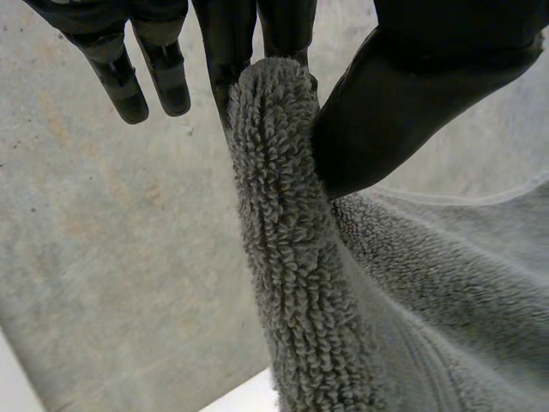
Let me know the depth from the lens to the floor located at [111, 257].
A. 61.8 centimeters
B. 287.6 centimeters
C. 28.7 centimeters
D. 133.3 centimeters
A. 61.8 centimeters
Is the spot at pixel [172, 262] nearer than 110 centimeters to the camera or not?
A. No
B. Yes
B. Yes
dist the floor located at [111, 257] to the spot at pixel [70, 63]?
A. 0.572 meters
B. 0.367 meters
B. 0.367 meters
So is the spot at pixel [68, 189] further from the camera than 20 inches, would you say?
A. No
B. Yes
B. Yes
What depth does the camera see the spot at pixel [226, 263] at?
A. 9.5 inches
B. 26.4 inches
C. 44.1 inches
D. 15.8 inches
B. 26.4 inches
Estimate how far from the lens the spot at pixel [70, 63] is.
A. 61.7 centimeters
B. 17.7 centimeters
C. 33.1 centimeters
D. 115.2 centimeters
A. 61.7 centimeters
